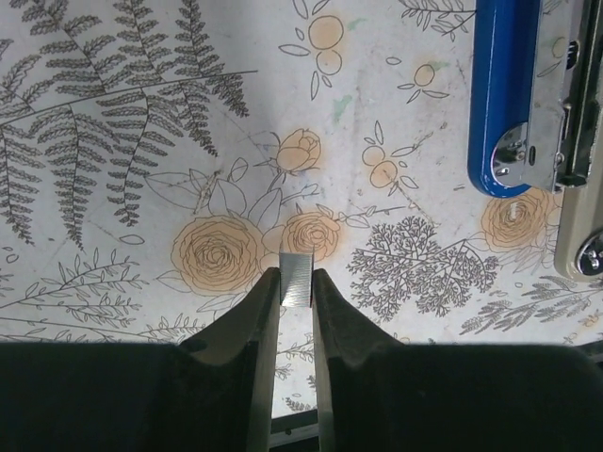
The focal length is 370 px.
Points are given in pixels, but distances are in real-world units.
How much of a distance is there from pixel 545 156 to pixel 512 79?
33mm

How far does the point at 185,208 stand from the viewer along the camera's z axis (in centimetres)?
14.9

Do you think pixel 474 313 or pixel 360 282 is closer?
pixel 360 282

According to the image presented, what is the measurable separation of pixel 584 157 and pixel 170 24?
0.500 ft

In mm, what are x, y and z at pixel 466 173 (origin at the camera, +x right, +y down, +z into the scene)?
(75, -26, 167)

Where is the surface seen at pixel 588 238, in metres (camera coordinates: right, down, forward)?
(0.147, 0.004, 0.187)

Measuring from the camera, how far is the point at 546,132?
0.133m

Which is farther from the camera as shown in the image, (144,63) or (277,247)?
(277,247)

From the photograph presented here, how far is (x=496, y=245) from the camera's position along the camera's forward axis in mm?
189

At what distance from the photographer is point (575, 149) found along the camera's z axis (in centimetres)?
13.0

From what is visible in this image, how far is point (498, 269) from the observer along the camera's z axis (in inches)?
7.73

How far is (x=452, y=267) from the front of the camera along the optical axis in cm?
18.9

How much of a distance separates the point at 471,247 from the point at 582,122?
76 millimetres

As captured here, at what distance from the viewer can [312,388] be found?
209 mm

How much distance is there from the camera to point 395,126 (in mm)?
151

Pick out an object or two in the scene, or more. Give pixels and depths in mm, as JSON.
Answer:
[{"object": "short silvery staple strip", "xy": [298, 264], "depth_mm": 140}]

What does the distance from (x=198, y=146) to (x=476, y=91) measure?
4.47 inches

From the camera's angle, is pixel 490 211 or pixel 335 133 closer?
pixel 335 133
